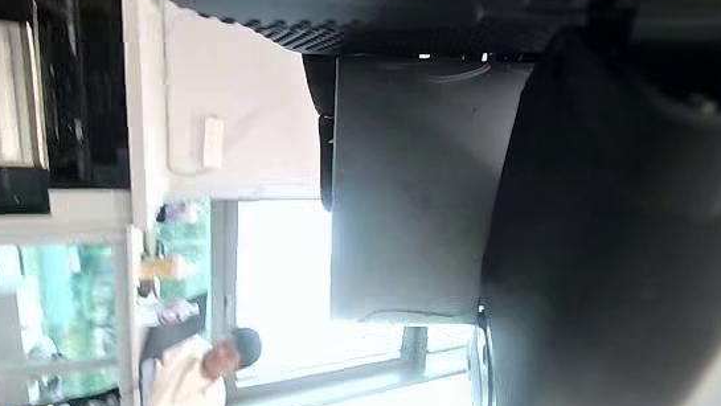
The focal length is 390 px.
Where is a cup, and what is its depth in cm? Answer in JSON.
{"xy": [413, 188], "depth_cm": 8.3}
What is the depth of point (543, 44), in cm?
6.9
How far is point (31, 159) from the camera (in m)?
0.953
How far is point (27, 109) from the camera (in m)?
0.932
